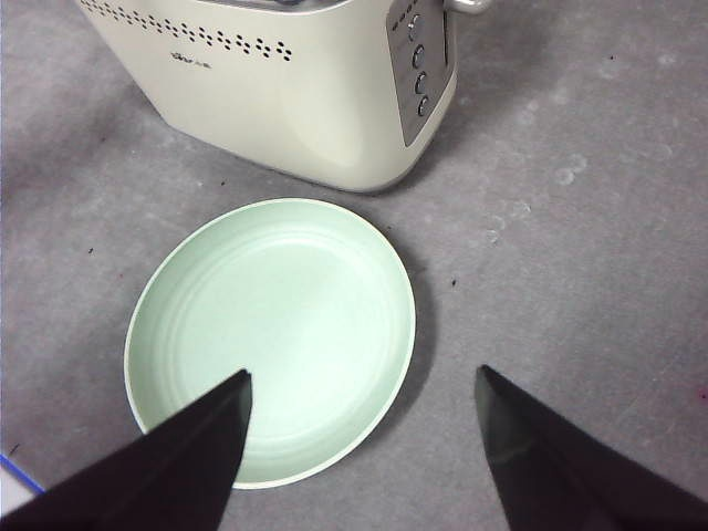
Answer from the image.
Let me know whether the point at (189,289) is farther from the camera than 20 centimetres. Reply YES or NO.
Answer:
YES
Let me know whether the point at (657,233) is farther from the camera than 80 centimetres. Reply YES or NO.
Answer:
NO
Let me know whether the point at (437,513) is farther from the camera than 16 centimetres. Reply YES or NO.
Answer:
YES
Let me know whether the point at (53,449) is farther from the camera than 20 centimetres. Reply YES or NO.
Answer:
YES
